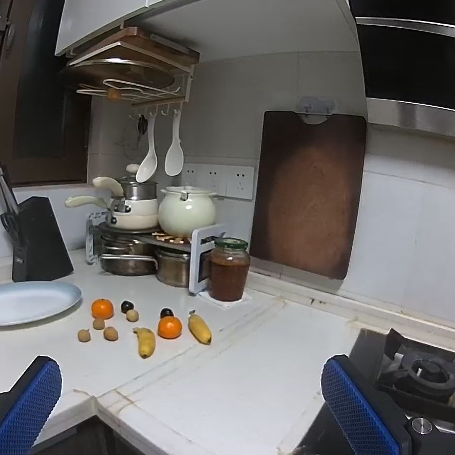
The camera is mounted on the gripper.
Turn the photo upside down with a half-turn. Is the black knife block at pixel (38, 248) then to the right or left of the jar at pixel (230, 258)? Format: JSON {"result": "right"}
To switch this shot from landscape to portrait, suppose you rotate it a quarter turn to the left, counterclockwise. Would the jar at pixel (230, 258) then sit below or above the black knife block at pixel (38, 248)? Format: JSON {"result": "above"}
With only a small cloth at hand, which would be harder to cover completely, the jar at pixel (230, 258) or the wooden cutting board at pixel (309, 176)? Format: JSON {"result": "the wooden cutting board"}
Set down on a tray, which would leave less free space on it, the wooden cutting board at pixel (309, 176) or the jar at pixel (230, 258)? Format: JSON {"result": "the wooden cutting board"}
